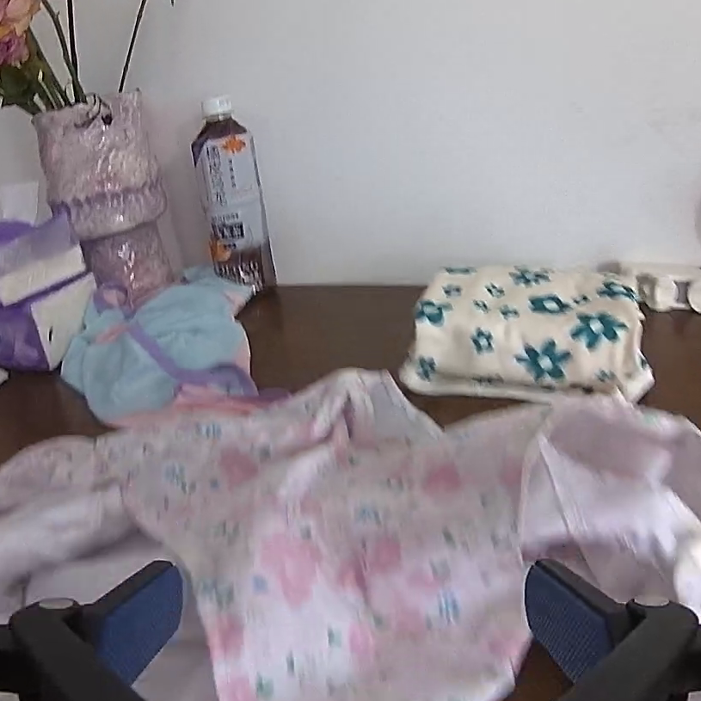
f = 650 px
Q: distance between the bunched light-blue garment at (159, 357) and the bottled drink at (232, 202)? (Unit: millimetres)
About 195 mm.
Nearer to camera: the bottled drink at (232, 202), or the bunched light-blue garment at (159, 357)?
Going with the bunched light-blue garment.
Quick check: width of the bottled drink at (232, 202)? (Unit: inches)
2.4 in
